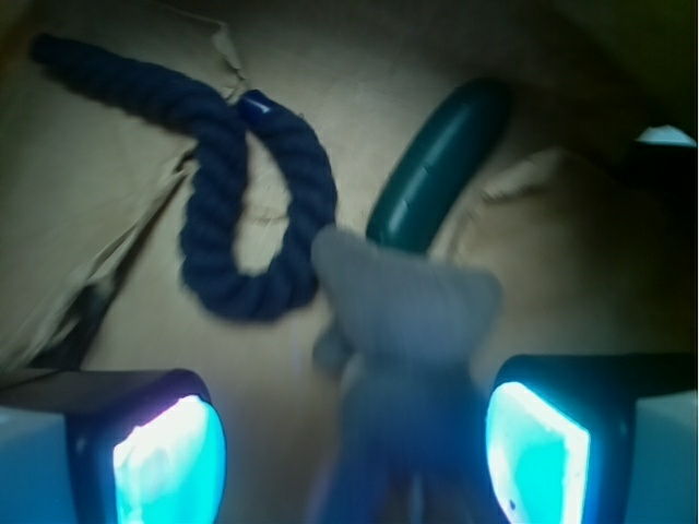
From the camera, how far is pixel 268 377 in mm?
120

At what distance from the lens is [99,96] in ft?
0.433

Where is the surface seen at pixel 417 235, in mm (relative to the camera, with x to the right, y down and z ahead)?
(26, -10, 109)

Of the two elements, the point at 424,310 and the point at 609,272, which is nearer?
the point at 424,310

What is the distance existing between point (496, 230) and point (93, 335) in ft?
0.464

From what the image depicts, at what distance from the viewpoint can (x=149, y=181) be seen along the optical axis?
0.127m

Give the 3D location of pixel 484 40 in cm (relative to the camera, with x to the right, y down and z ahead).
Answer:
(5.2, -7.7, 11.7)

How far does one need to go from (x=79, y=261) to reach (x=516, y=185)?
148 millimetres

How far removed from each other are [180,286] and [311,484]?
0.260ft

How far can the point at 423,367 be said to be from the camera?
84mm

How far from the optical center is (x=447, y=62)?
12.4 centimetres

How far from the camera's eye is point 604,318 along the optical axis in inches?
4.38

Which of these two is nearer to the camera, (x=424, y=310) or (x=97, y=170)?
(x=424, y=310)

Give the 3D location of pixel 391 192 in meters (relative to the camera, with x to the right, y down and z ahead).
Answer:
(0.018, -0.023, 0.110)

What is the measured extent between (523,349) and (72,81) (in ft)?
0.630

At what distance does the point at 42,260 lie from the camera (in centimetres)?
12.3

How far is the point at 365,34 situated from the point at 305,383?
0.126 metres

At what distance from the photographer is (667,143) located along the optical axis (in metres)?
0.106

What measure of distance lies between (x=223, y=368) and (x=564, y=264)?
119mm

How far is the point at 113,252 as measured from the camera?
0.117m
